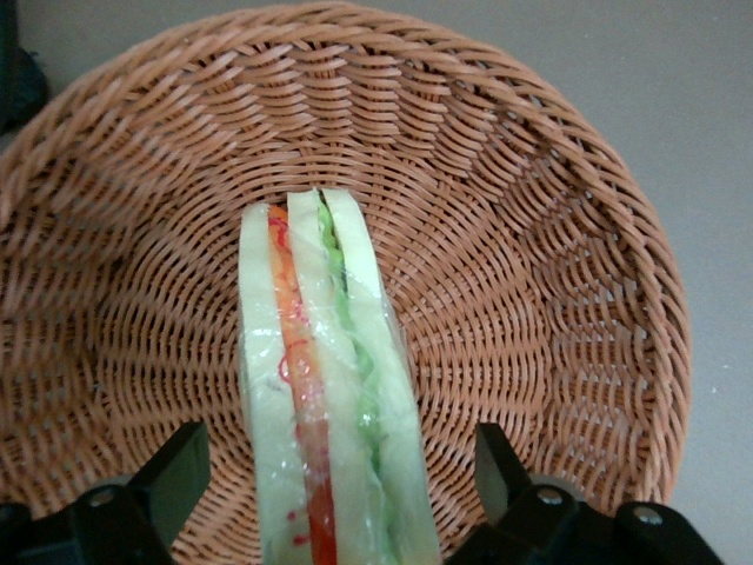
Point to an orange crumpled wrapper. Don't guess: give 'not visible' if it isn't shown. not visible
